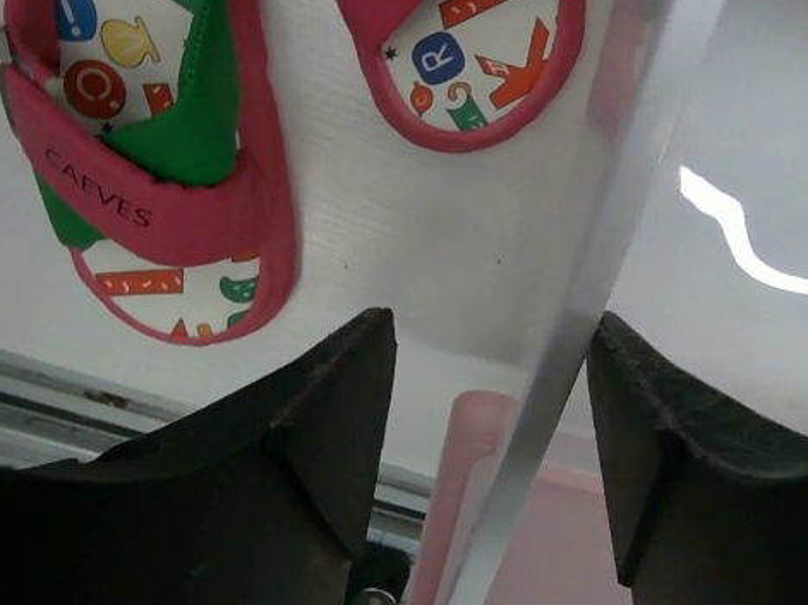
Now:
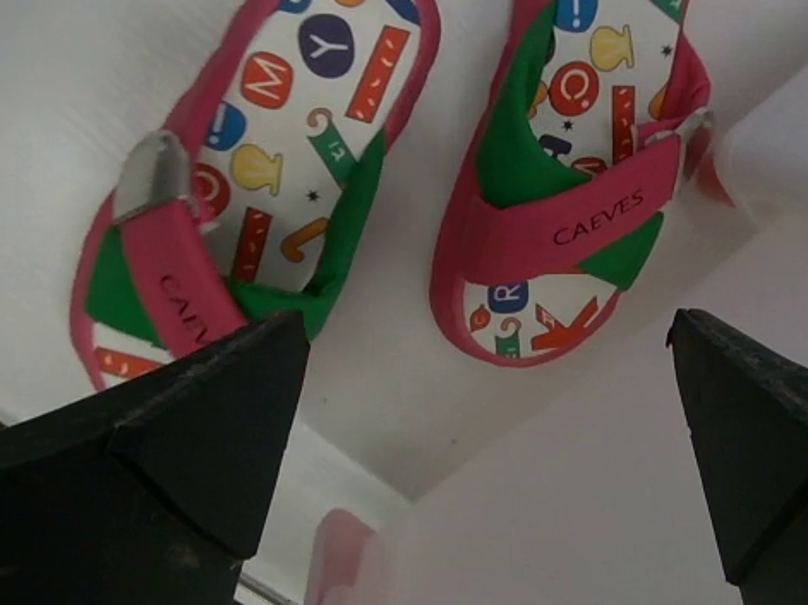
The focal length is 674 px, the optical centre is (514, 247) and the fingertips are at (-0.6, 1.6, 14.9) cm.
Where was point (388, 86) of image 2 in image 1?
out of view
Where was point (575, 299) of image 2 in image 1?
[516, 32]
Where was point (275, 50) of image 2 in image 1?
out of view
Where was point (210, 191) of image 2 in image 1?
[103, 85]
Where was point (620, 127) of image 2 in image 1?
out of view
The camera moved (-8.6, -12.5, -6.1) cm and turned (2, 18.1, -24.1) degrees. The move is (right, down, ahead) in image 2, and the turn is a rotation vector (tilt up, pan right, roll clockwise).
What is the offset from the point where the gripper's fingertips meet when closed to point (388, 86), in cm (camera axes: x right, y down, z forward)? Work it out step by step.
In image 1: out of view, so can't triangulate
Depth ≈ 29.5 cm
Right of the camera = (x − centre x) × depth / focal length = (388 − 514) × 29.5 / 674 = -5.5 cm
Down from the camera = (y − centre y) × depth / focal length = (86 − 247) × 29.5 / 674 = -7.0 cm
Offset = (right, down, depth) − fingertips = (-5.5, -7.0, 29.5) − (-0.6, 1.6, 14.9) = (-4.9, -8.6, 14.6) cm
Between the fingers? no
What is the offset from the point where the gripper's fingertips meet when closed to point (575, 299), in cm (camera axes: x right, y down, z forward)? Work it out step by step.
In image 1: (516, 32)
Lens distortion: small
With the camera's turn undone = (516, 32) rotated by (-2, -18.1, 24.1) degrees = (391, 26)
Parallax in y = 26 − 299 = -273 px
Pixels from centre = 26 − 247 = -221 px
Depth = (focal length × move down − pixels from centre × move ahead) / parallax = (674 × (-12.5) − (-221) × (-6.1)) / (-273) = (-8425 − 1348.1) / (-273) = -9773.1 / (-273) = 35.8 cm
Right of the camera = (x − centre x) × depth / focal length = (575 − 514) × 35.8 / 674 = 3.2 cm
Down from the camera = (y − centre y) × depth / focal length = (299 − 247) × 35.8 / 674 = 2.8 cm
Offset = (right, down, depth) − fingertips = (3.2, 2.8, 35.8) − (-0.6, 1.6, 14.9) = (3.8, 1.2, 20.9) cm
Between the fingers? no
